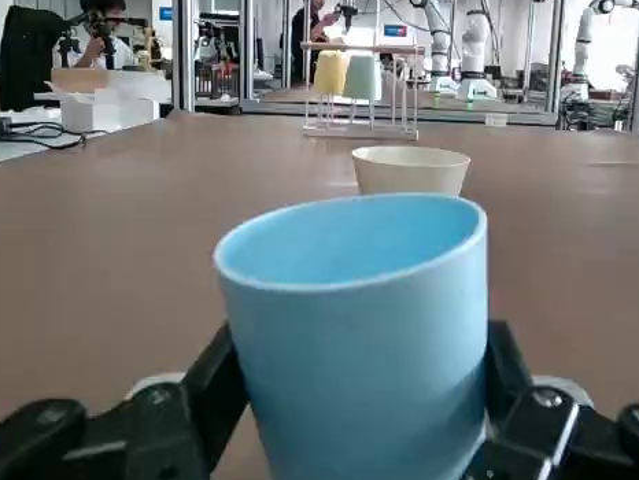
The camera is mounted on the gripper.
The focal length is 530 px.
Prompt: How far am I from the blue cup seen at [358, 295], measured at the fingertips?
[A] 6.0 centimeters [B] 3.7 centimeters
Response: [A]

